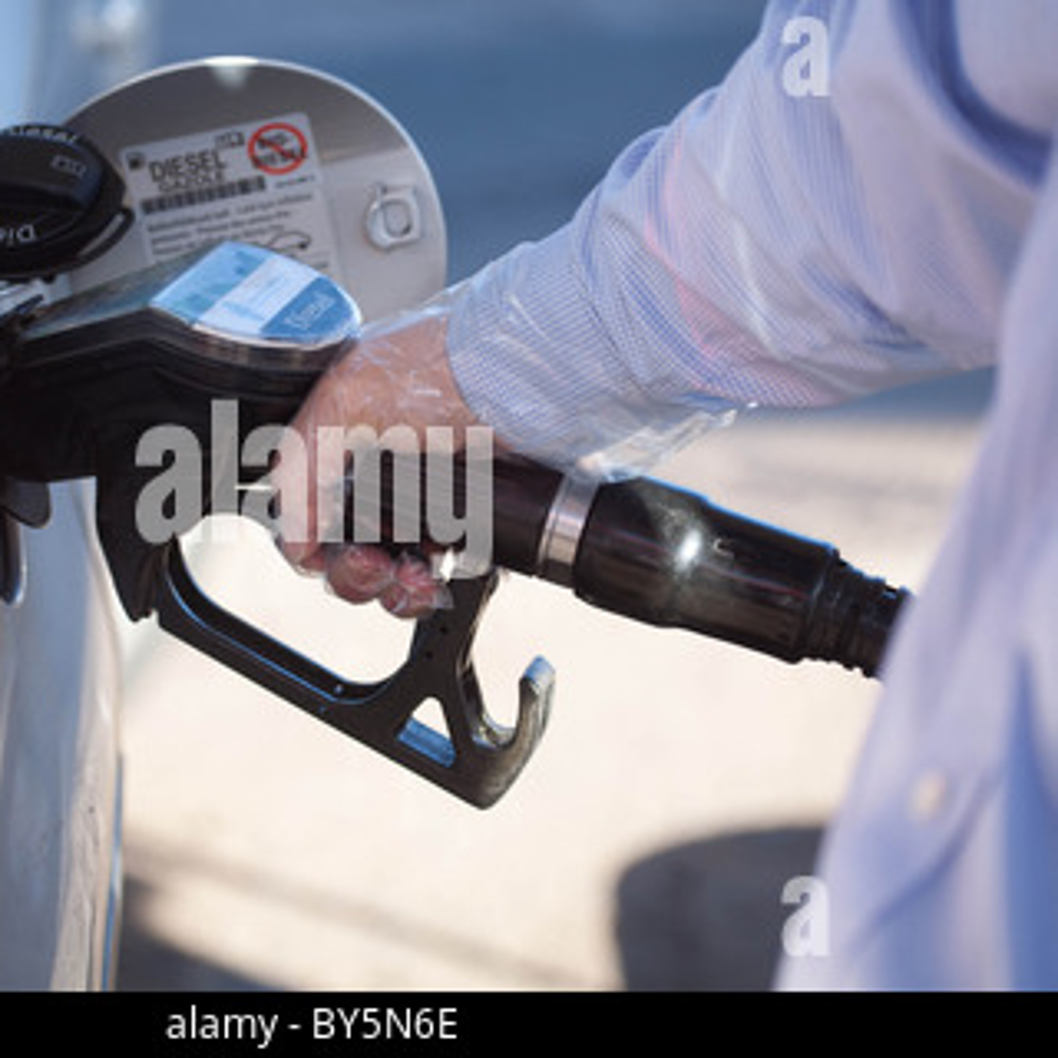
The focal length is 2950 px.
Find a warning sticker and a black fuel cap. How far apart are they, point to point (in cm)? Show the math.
Warning sticker: pixel (233, 190), depth ≈ 117.2 cm
Black fuel cap: pixel (28, 200), depth ≈ 106.9 cm
Difference in the image plane ≈ 7.3 cm
Depth difference = 117.2 − 106.9 = 10.3 cm
Straight-line distance = √(difference in the image plane² + depth difference²) = √(7.3² + 10.3²) = 12.6 cm
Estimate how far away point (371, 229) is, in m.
1.177
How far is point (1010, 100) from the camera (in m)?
0.957
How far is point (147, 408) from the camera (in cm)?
104.5
